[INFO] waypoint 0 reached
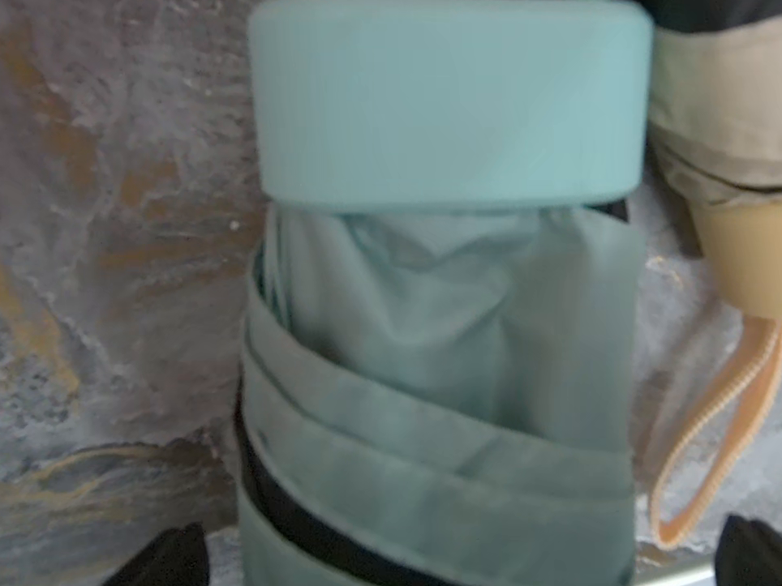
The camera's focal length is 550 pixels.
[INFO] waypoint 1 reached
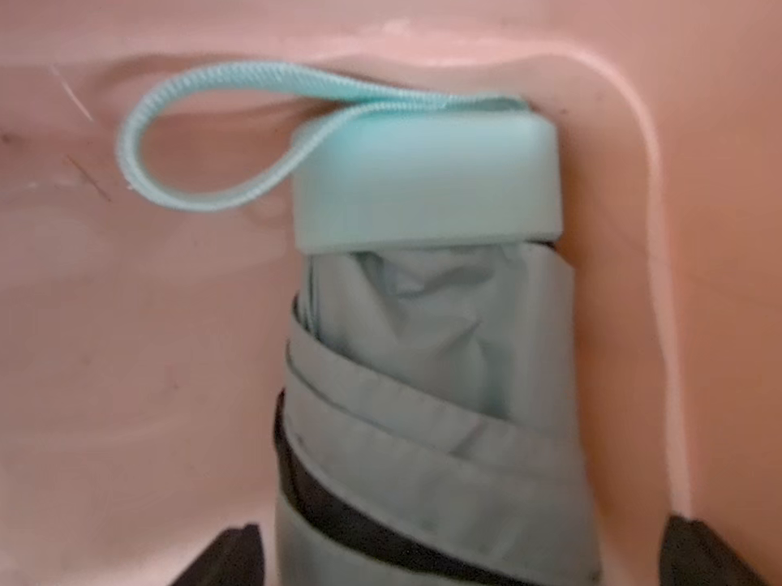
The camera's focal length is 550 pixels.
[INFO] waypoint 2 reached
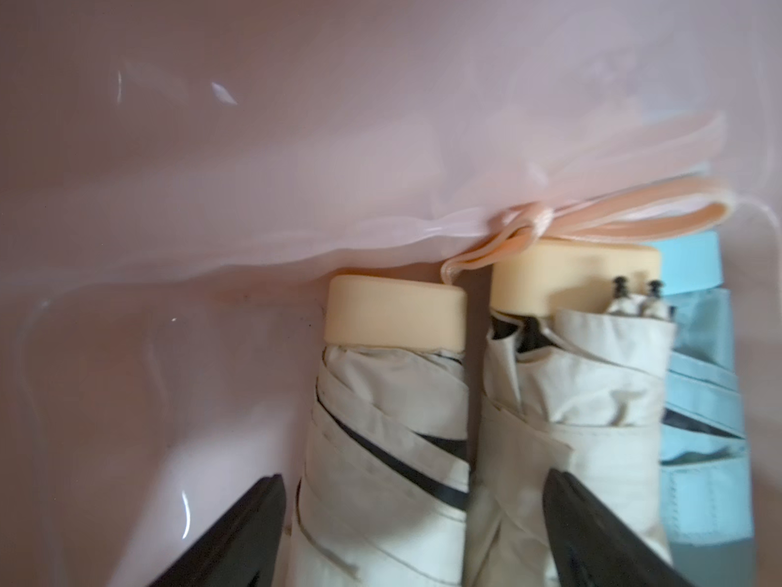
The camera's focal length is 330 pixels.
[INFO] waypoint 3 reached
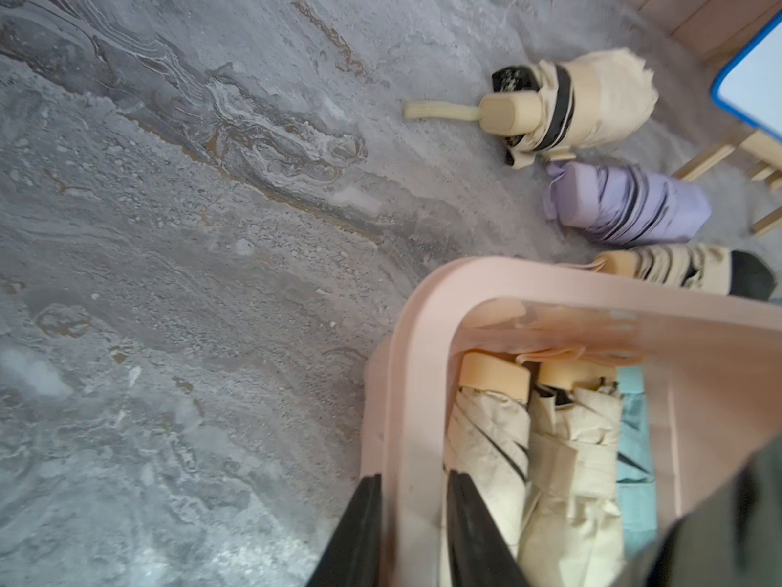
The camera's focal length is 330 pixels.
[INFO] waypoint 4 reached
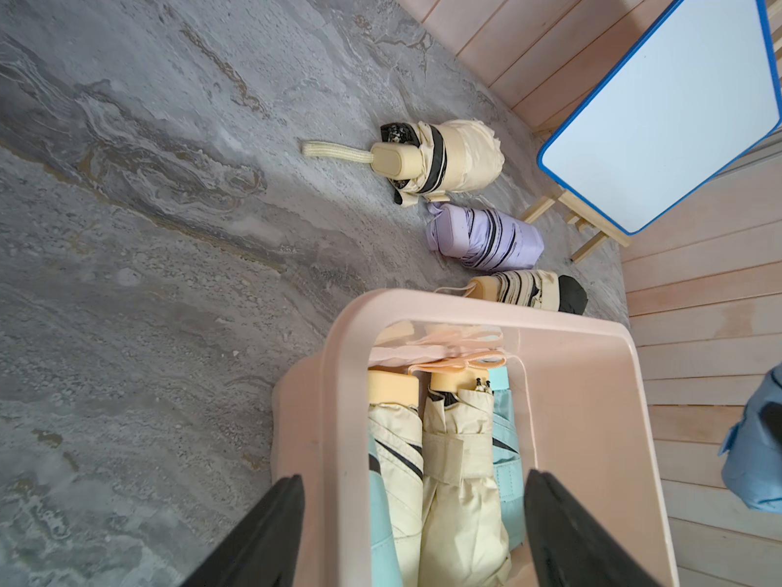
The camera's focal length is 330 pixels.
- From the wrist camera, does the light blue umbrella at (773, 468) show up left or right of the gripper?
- right
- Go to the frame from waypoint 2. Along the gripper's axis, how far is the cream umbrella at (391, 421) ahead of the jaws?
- 1.6 cm
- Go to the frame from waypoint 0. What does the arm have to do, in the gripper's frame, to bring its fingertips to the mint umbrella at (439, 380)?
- left by 0.3 cm, up by 4.0 cm, back by 0.7 cm
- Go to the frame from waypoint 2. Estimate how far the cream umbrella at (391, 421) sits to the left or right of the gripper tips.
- left by 0.7 cm
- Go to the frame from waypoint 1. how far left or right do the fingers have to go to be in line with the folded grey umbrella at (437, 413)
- left by 0.4 cm
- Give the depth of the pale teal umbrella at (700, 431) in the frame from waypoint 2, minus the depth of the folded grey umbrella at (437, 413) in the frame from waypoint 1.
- 3.7 cm
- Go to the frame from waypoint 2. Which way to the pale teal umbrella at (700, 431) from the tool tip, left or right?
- right
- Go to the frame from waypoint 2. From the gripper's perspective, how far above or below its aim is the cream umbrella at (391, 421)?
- up by 0.8 cm
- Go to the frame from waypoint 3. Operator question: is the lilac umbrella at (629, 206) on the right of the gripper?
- yes
